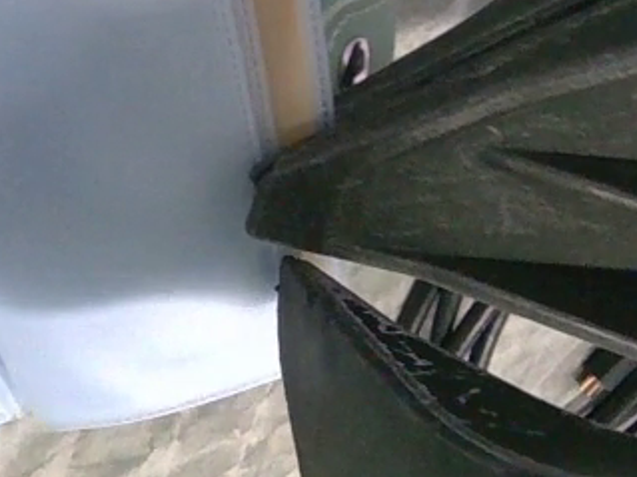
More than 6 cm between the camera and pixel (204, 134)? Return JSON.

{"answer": true}

